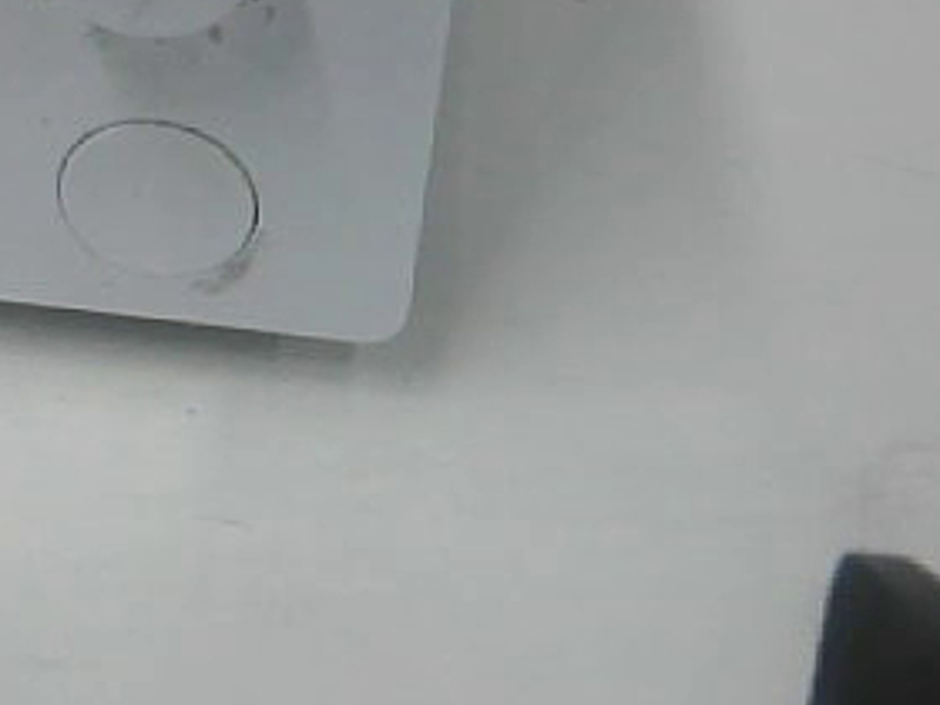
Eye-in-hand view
Determine whether the round door button is narrower than 0.053 meters. Answer yes or no. Yes.
How far from the camera would you say the round door button is? 0.298 meters.
